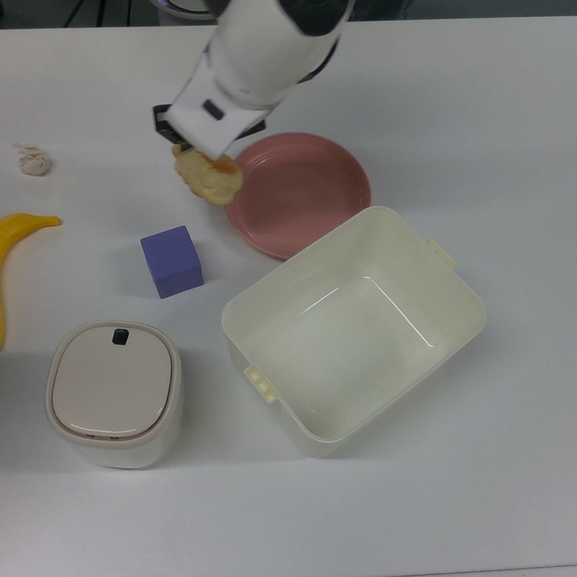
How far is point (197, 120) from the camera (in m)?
0.651
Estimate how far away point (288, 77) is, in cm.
59.1
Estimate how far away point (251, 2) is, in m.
0.552
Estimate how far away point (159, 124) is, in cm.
76.2
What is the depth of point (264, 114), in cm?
66.5
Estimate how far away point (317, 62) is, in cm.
57.8
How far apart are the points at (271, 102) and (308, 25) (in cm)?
11.5
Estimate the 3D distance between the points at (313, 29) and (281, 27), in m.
0.025
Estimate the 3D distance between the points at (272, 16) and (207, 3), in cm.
9.4
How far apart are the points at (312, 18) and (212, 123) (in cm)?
15.1
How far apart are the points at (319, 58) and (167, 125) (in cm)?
24.5
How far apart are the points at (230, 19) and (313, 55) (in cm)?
8.2
